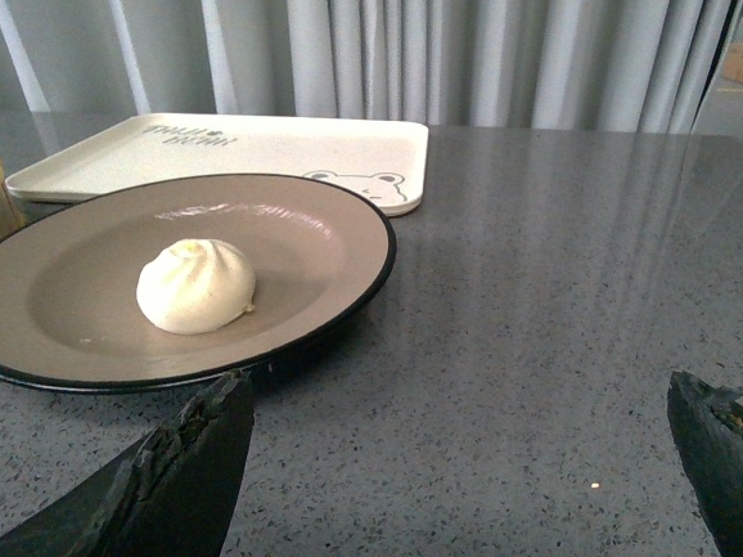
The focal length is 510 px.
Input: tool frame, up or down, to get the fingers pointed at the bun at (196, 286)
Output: Down
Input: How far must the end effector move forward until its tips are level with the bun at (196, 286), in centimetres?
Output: About 13.6 cm
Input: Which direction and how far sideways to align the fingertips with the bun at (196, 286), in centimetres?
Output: Left 11.2 cm
